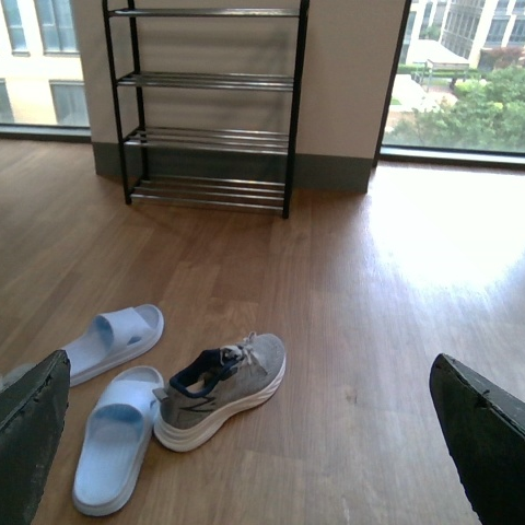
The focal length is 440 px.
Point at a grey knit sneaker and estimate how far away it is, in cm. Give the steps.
Position in the image: (232, 377)
Edges: (155, 430), (282, 343)
Size in the image = √((282 − 155)² + (430 − 343)²) = 154 px
Physical size ≈ 25.4 cm
Distance = focal length × physical size / size in the image = 440 × 25.4 / 154 = 72.6 cm
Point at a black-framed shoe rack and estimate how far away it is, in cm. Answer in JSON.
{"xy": [261, 196], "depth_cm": 141.3}
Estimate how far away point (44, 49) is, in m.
1.808
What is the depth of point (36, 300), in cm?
92.8
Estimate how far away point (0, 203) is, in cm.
132.1
